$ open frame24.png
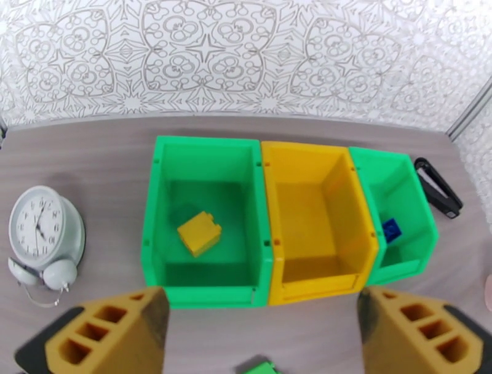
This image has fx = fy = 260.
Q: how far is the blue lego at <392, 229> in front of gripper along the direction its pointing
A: about 207 millimeters
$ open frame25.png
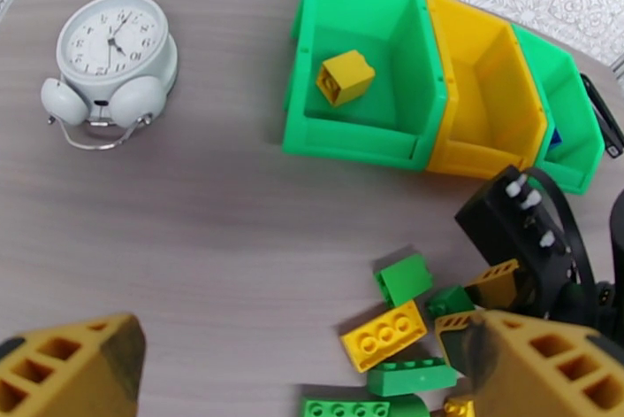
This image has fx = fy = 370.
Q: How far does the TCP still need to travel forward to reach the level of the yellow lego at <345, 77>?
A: about 252 millimeters
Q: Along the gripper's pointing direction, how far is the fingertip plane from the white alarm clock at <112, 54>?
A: about 218 millimeters
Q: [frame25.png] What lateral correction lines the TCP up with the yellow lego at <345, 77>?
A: right 40 millimeters
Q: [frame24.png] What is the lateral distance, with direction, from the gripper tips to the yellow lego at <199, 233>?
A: left 65 millimeters
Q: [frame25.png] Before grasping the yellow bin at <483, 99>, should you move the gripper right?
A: yes
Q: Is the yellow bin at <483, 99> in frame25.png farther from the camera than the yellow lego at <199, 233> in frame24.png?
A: yes
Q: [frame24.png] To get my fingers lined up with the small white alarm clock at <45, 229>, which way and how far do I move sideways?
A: left 248 millimeters
